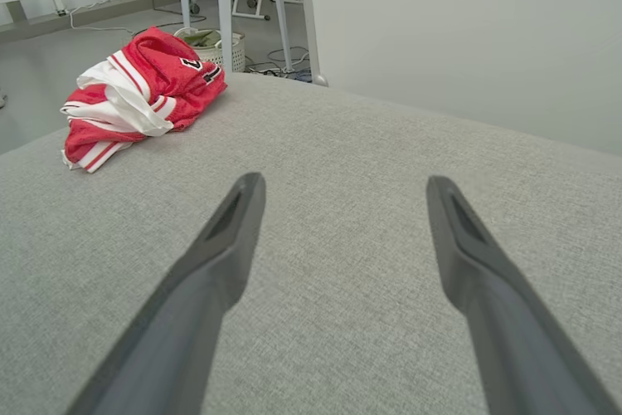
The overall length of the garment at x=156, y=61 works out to 168 millimetres.
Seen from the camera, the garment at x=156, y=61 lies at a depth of 440 millimetres.
